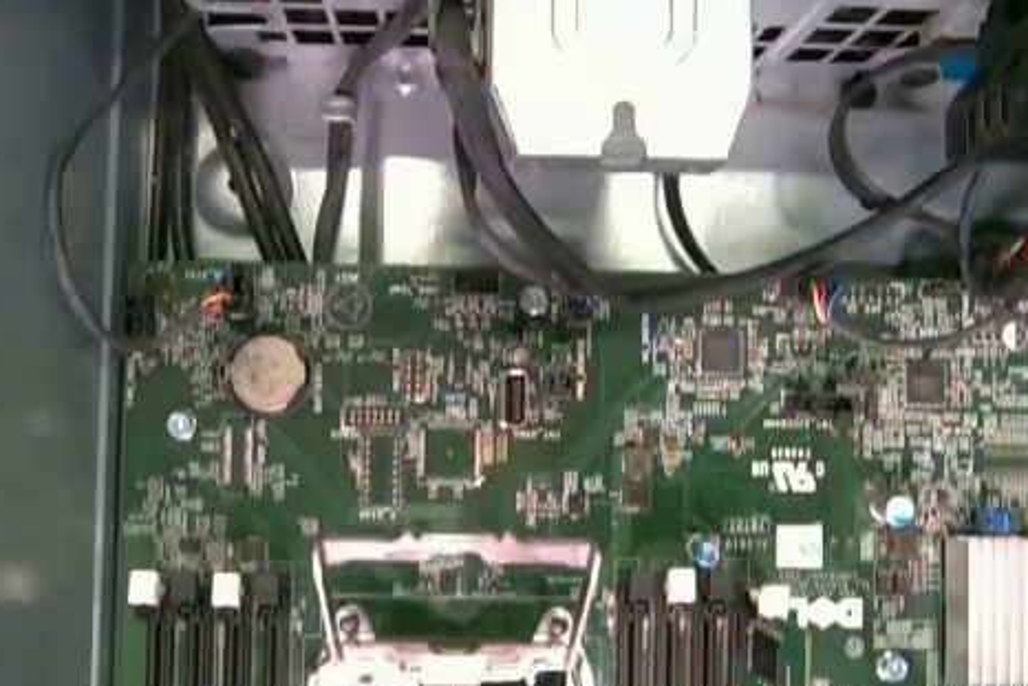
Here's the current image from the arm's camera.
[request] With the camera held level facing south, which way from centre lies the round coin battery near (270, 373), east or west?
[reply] east
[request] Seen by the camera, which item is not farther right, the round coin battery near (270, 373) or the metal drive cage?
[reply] the round coin battery
